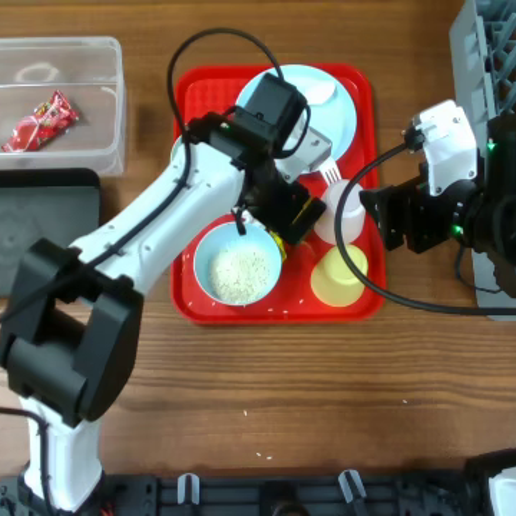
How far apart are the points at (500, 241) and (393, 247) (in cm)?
14.8
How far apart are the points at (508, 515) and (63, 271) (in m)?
0.489
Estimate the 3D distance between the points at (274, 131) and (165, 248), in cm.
20.8
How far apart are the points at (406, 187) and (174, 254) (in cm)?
23.9
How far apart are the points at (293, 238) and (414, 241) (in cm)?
18.5
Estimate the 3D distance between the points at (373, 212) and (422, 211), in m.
0.074
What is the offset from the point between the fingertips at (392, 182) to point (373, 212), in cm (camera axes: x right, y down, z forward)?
-2.7, 3.6, -3.3
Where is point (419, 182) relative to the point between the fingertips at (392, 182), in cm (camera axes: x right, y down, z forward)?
0.7, 1.1, -9.3
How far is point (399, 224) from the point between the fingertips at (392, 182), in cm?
9.4
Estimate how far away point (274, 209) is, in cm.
77.8
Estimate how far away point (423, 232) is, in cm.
64.0
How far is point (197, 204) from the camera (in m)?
0.548
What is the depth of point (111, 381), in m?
0.497
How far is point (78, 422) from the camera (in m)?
0.515
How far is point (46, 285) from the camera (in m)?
0.469
